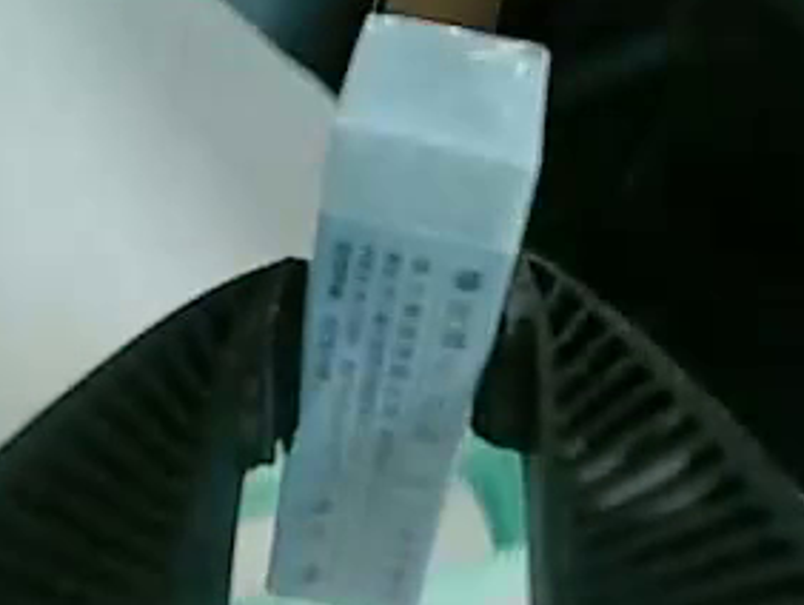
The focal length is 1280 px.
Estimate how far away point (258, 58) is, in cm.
59.3
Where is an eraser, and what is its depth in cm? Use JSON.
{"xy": [409, 246], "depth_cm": 11.9}
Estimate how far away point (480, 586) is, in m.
0.423
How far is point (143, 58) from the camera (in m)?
0.565
